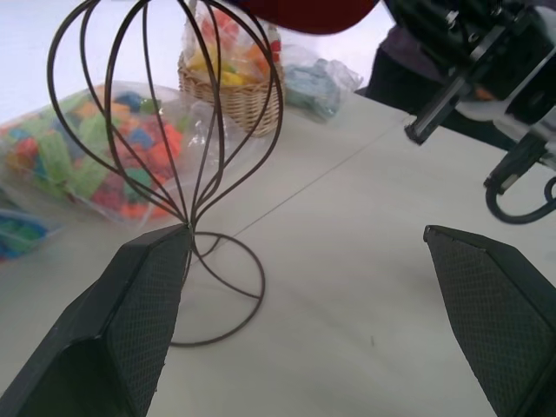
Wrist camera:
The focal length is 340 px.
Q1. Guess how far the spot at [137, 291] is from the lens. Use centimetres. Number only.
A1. 6.7

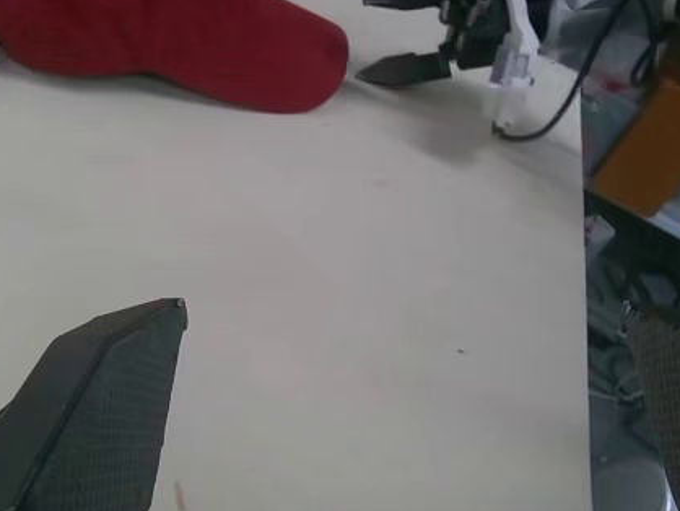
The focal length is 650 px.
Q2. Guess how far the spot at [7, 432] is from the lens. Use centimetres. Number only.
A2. 6.3

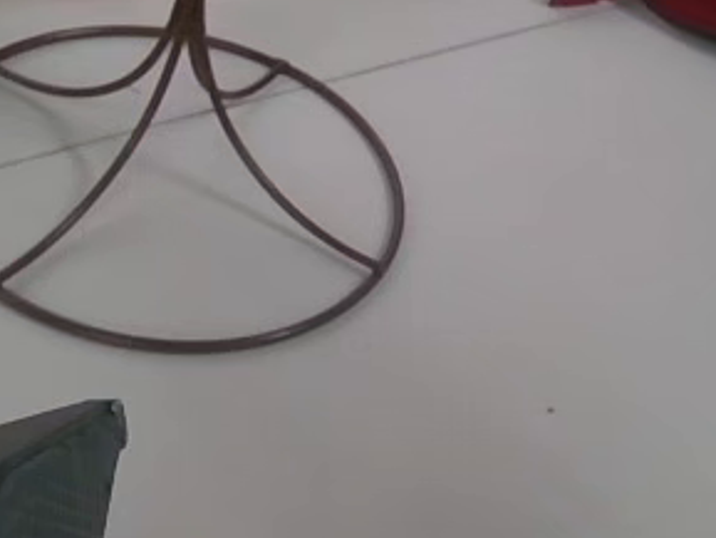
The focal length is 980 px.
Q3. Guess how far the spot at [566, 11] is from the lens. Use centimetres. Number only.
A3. 46.4

